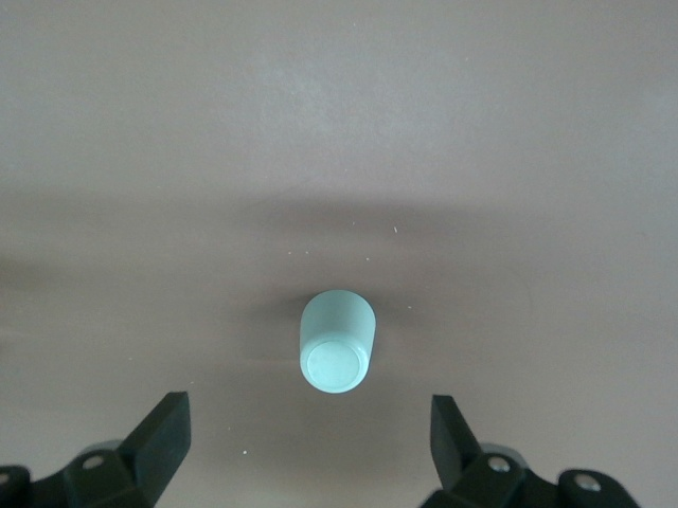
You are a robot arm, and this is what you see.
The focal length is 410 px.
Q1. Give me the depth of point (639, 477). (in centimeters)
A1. 45.1 centimeters

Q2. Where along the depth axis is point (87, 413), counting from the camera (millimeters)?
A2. 453 millimeters

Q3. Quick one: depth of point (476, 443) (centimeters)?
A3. 11.5 centimeters

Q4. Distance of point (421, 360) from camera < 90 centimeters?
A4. yes

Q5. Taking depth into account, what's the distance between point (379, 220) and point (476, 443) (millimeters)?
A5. 289 millimeters

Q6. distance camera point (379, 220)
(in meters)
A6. 0.391 meters

